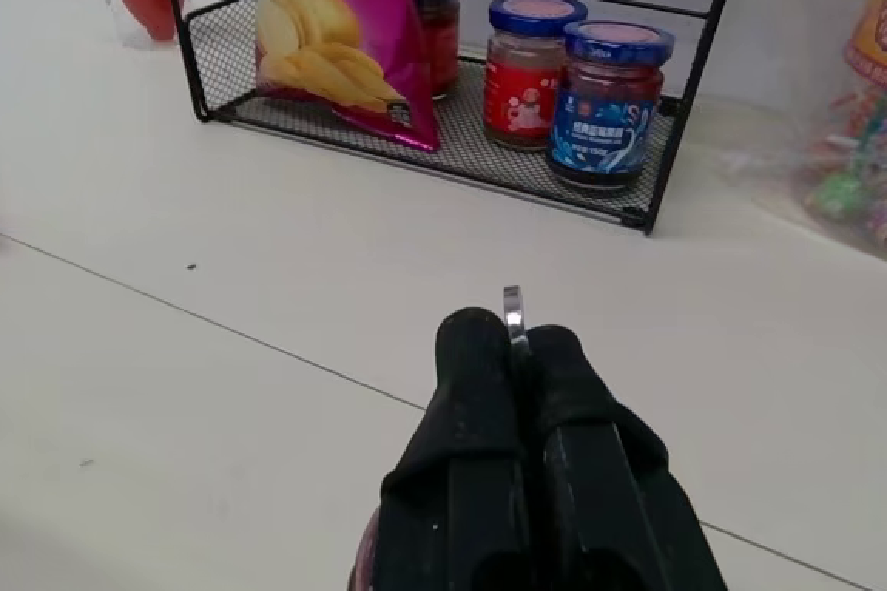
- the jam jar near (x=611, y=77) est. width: 53 mm
